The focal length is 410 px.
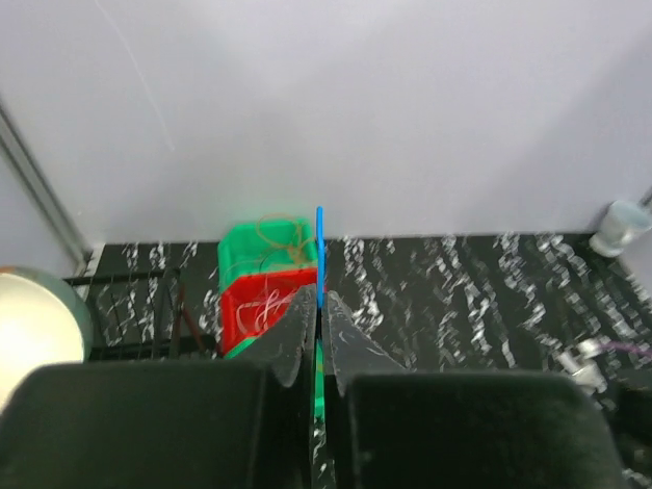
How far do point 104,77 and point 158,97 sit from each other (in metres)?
0.07

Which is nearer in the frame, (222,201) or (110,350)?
(110,350)

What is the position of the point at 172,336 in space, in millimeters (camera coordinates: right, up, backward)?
(-165, -99, -434)

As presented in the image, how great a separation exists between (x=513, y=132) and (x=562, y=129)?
0.296 ft

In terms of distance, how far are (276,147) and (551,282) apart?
617mm

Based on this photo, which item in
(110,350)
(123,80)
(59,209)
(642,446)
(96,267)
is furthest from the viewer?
(96,267)

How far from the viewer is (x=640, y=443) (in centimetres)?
45.7

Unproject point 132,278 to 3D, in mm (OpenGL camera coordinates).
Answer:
(-232, -41, -486)

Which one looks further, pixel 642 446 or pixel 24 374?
pixel 642 446

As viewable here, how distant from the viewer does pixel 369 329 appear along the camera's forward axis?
0.73m

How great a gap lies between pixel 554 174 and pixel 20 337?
88.5 centimetres

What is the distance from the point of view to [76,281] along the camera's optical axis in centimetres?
47.8

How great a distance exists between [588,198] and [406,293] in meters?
0.45

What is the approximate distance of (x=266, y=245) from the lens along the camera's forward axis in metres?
0.82

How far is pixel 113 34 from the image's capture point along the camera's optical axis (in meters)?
0.52

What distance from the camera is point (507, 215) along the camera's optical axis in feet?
2.87

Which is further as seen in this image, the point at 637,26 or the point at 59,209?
the point at 59,209

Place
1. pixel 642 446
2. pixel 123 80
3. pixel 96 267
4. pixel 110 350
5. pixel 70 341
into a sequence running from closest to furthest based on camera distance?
pixel 70 341, pixel 642 446, pixel 123 80, pixel 110 350, pixel 96 267

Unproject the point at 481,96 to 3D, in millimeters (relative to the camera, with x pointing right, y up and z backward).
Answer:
(250, 237, -646)

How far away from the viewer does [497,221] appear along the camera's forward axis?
0.89m

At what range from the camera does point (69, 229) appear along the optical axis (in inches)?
30.11

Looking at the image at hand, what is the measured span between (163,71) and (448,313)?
2.042 feet

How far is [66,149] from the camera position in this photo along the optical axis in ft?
2.12
